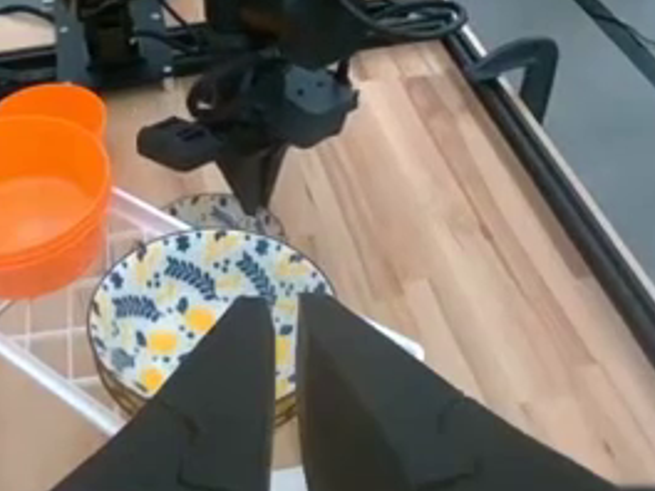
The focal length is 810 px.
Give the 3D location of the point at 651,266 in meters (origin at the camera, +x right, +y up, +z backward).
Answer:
(0.694, -0.041, -1.885)

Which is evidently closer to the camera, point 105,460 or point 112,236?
point 105,460

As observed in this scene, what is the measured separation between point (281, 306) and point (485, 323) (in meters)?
0.279

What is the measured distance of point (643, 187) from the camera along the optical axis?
205.4cm

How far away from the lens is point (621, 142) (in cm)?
216.4

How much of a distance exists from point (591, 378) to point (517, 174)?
217mm

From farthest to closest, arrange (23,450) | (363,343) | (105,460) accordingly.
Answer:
1. (23,450)
2. (363,343)
3. (105,460)

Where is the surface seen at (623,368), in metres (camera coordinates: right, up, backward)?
(0.214, -0.089, -0.637)

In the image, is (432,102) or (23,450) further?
(432,102)

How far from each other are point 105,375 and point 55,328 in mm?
115

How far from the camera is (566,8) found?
257.4cm

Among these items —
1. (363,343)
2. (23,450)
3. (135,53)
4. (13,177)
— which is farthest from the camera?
(135,53)

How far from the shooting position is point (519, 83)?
87.0cm

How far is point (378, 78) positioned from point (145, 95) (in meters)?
0.250

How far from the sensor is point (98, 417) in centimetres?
41.8

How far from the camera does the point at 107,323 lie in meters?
0.391

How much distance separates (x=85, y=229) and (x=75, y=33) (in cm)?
47.5

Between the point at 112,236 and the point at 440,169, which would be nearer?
the point at 112,236

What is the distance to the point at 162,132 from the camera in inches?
21.84

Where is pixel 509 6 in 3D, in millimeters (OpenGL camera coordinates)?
(559, 753, -2581)

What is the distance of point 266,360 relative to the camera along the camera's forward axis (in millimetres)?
86

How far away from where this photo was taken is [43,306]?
1.585ft

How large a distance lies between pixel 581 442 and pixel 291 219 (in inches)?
11.47
